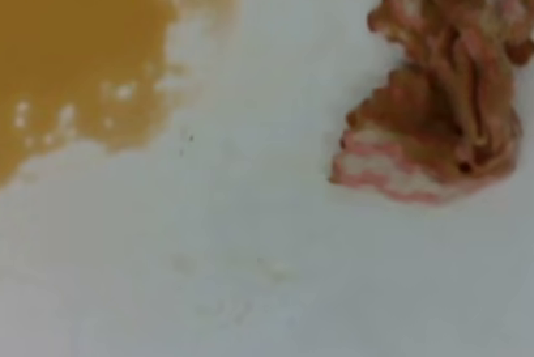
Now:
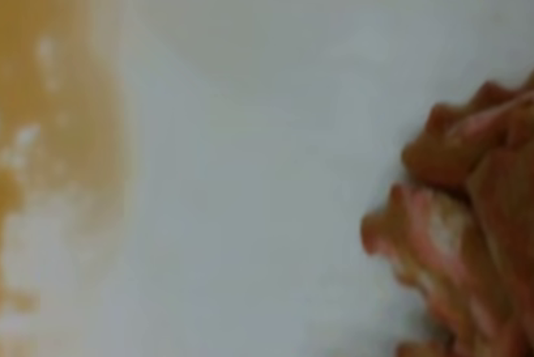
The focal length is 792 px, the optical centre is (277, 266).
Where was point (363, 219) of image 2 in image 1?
[368, 15]
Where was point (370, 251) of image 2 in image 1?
[372, 30]
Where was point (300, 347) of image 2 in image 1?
[335, 85]
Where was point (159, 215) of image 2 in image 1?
[255, 18]
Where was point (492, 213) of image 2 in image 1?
out of view
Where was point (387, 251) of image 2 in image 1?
[382, 27]
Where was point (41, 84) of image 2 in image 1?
out of view
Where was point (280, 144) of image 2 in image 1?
out of view
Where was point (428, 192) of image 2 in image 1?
out of view
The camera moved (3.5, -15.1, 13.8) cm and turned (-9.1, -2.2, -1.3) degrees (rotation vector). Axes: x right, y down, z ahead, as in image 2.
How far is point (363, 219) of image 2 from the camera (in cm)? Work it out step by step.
Same point in image 1: (368, 15)
Lens distortion: small
Without the rotation = (368, 15) rotated by (9.1, 2.2, 1.3) degrees = (414, -131)
Disparity in y = -131 - 219 = -350 px
Pixels from centre = -131 - 266 = -397 px
Depth = (focal length × move down - pixels from centre × move ahead) / disparity = (792 × (-15.1) - (-397) × 13.8) / (-350) = (-11959.2 - (-5478.6)) / (-350) = -6480.6 / (-350) = 18.5 cm
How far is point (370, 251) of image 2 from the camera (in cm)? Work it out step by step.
Same point in image 1: (372, 30)
Lens distortion: small
Without the rotation = (372, 30) rotated by (9.1, 2.2, 1.3) degrees = (417, -114)
Disparity in y = -114 - 251 = -365 px
Pixels from centre = -114 - 266 = -380 px
Depth = (focal length × move down - pixels from centre × move ahead) / disparity = (792 × (-15.1) - (-380) × 13.8) / (-365) = (-11959.2 - (-5244)) / (-365) = -6715.2 / (-365) = 18.4 cm
